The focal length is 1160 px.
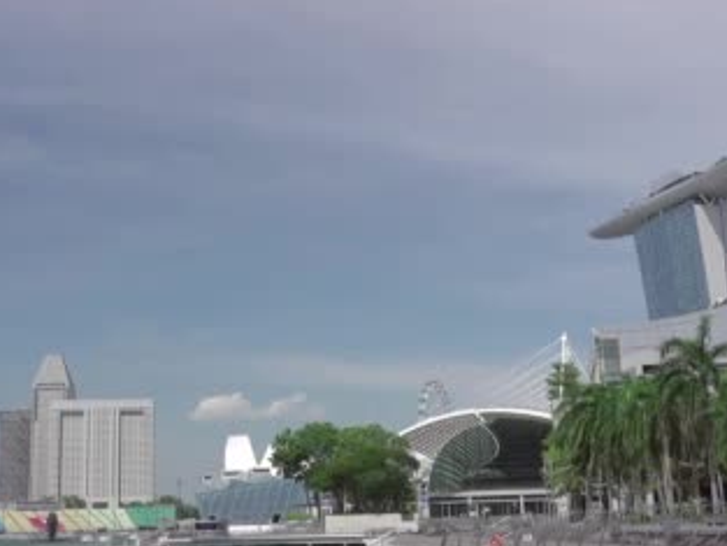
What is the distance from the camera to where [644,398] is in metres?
70.6

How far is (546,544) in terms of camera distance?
4918cm

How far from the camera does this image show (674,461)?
7925 cm

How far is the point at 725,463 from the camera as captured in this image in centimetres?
7583

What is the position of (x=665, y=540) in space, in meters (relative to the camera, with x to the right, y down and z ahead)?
(9.24, 8.19, 35.57)

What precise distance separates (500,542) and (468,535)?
1745cm

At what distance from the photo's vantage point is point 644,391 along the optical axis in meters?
70.9

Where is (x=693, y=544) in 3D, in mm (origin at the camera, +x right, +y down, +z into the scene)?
(9306, 7681, 32830)

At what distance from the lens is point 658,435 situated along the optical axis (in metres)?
70.1

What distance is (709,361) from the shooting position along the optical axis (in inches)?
2625

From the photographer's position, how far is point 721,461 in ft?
240

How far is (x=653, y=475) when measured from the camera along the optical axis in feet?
246

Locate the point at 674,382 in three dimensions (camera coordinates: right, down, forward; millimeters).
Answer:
(17526, 6167, 65693)
